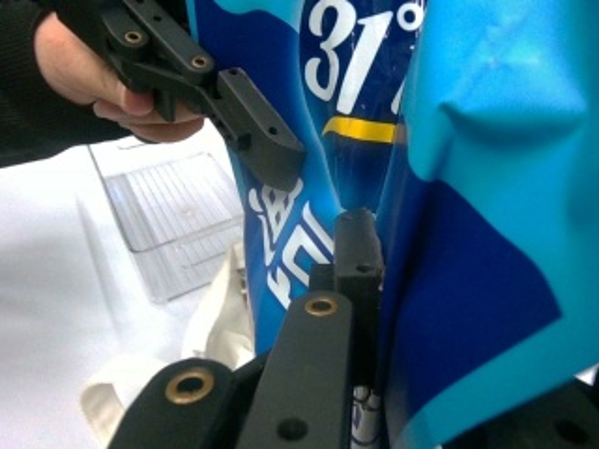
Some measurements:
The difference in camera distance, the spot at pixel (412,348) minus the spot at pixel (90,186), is -50.0 cm.
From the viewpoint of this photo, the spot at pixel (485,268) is 5.0 cm away.
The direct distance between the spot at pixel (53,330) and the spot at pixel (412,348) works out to 42.2 cm.
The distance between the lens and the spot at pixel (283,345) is 6.7 cm.
